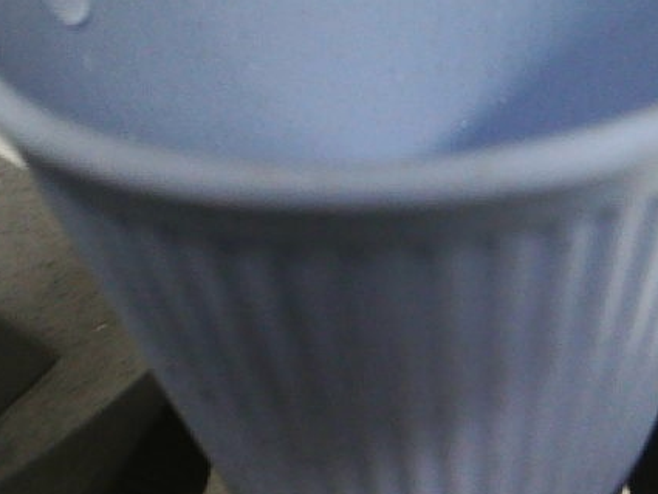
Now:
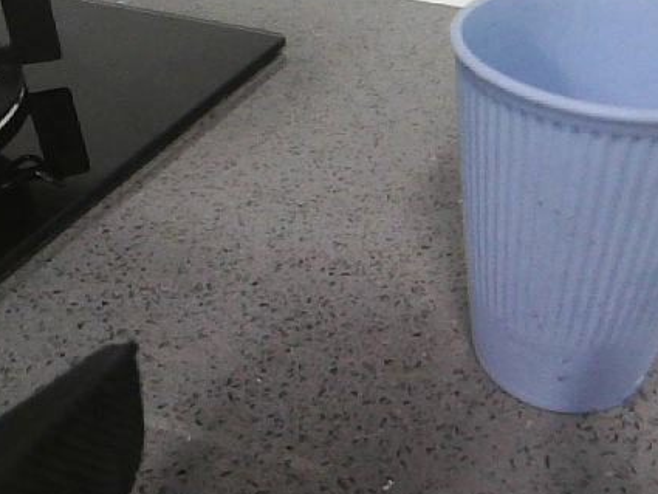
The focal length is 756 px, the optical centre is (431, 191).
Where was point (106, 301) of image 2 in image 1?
out of view
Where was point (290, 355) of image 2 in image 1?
out of view
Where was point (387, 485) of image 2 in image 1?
out of view
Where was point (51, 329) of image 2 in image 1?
out of view
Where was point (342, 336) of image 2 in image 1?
out of view
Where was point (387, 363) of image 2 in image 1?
out of view
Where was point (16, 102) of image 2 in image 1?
out of view
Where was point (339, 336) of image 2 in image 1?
out of view
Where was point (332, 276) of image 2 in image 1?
out of view
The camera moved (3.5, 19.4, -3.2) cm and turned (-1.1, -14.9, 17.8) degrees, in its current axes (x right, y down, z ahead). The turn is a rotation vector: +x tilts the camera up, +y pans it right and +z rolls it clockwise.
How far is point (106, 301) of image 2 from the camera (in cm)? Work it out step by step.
Match in image 1: out of view, so can't triangulate
Depth by eye ~ 25.7 cm
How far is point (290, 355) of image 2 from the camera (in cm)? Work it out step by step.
Match in image 1: out of view, so can't triangulate
Depth by eye ~ 24.0 cm
